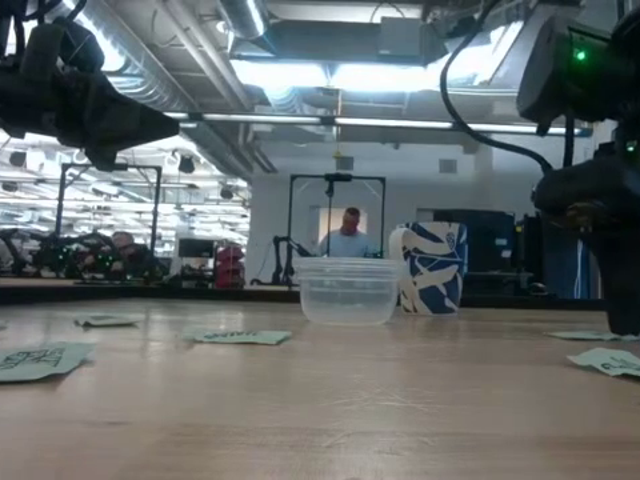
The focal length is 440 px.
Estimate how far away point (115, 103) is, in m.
0.410
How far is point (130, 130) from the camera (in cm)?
40.9
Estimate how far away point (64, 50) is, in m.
0.339
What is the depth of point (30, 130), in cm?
39.7
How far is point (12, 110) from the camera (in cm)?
37.9
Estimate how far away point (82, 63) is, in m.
0.426
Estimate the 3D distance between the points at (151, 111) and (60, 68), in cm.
8.2
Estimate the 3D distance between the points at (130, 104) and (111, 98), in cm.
1.6
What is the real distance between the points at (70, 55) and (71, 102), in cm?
5.5
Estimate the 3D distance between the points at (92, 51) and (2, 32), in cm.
7.0
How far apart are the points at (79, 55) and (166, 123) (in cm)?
10.0
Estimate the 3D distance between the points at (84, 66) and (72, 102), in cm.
7.5
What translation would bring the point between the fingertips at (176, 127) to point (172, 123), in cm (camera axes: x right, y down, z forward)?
-0.1, -0.2, -0.7
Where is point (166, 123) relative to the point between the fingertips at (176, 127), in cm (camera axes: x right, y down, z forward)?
-0.6, -0.1, -1.1
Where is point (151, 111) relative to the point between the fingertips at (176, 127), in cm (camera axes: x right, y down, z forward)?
-1.7, -1.1, -1.6
